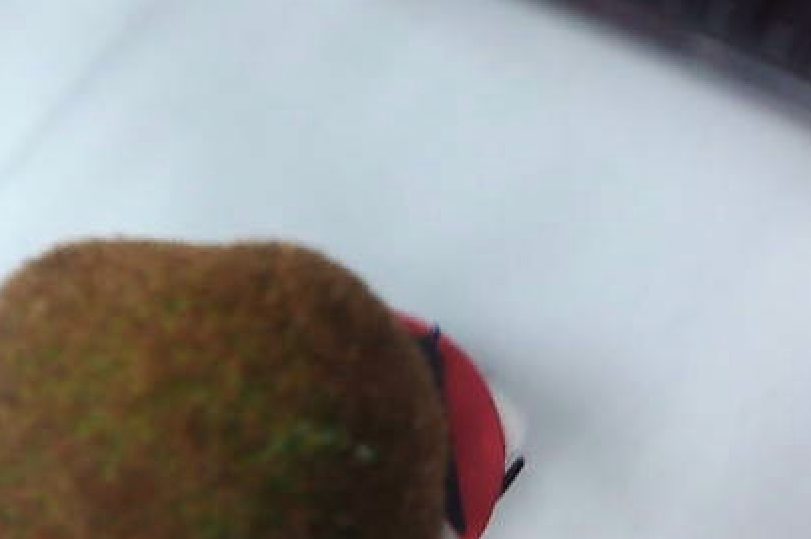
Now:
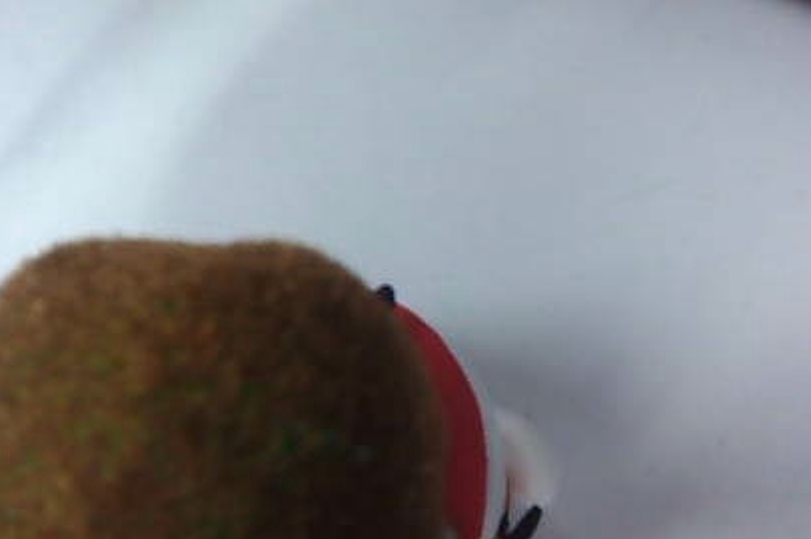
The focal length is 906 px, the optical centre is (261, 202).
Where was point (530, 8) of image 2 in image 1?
[491, 66]
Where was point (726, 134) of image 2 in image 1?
[638, 159]
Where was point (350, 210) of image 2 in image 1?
[358, 222]
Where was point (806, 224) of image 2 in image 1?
[699, 224]
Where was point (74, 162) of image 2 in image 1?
[132, 189]
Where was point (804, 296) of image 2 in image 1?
[700, 277]
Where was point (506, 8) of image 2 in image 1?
[472, 66]
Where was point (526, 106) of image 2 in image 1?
[490, 140]
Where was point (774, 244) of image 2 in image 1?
[677, 239]
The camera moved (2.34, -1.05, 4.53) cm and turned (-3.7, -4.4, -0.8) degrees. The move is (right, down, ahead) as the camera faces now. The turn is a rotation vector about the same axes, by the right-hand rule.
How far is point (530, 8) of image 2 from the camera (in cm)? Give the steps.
In image 1: (491, 66)
Lens distortion: small
With the camera's turn undone = (491, 66) rotated by (3.7, 4.4, 0.8) degrees = (572, 5)
Shift in x = 572 − 530 = 42 px
Pixels from centre = 572 − 261 = 311 px
Depth = (focal length × move right − pixels from centre × move ahead) ÷ shift = (906 × 2.34 − 311 × 4.53) ÷ 42 = (2120.04 − 1408.83) ÷ 42 = 711.21 ÷ 42 = 16.9 cm
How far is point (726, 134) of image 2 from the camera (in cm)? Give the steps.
In image 1: (638, 159)
Lens distortion: small
With the camera's turn undone = (638, 159) rotated by (3.7, 4.4, 0.8) degrees = (726, 103)
Shift in y = 103 − 134 = -31 px
Pixels from centre = 103 − 202 = -99 px
Depth = (focal length × move down − pixels from centre × move ahead) ÷ shift = (906 × (-1.05) − (-99) × 4.53) ÷ (-31) = (-951.3 − (-448.47)) ÷ (-31) = -502.83 ÷ (-31) = 16.2 cm
